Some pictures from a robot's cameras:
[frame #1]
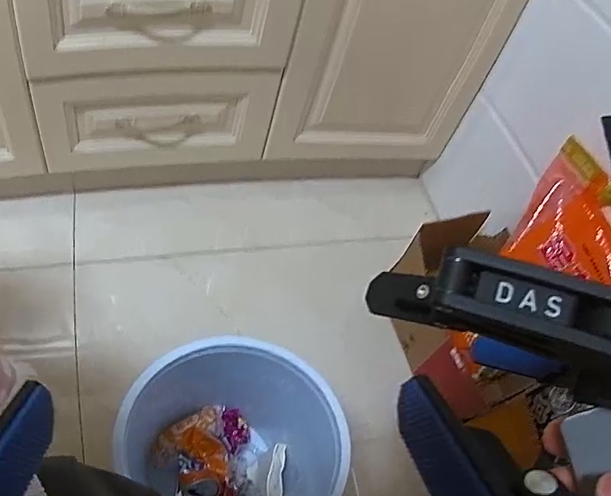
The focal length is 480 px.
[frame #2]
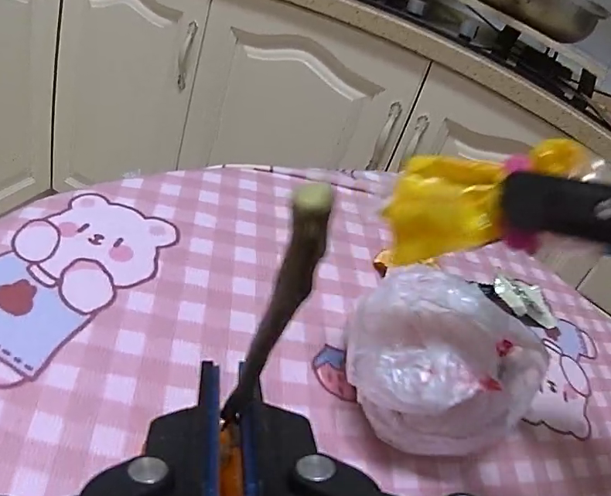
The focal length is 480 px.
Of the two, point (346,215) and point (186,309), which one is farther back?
Point (346,215)
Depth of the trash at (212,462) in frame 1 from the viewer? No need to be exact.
63 cm
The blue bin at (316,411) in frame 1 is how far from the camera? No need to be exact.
54 cm
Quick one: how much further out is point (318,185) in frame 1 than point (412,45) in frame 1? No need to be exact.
28 cm
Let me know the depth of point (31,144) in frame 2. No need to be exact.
104 cm
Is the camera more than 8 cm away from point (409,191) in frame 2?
Yes
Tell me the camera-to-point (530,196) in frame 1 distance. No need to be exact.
81 cm
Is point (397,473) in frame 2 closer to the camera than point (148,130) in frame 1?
Yes
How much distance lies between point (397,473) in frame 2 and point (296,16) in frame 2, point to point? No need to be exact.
74 cm
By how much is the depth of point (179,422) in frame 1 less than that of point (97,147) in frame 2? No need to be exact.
40 cm
